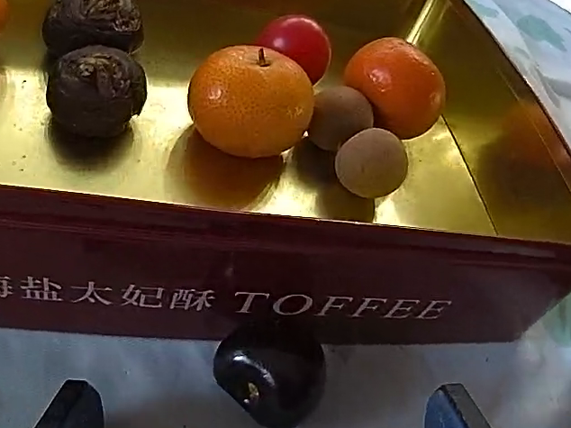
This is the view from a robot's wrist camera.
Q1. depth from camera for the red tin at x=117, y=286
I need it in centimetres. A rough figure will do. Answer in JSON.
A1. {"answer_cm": 12}

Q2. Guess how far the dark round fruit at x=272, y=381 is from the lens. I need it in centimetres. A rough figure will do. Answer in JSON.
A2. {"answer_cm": 12}

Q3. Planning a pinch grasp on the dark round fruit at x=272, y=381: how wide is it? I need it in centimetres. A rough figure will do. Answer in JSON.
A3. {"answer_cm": 3}

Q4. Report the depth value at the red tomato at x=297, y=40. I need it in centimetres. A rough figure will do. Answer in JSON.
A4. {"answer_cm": 20}

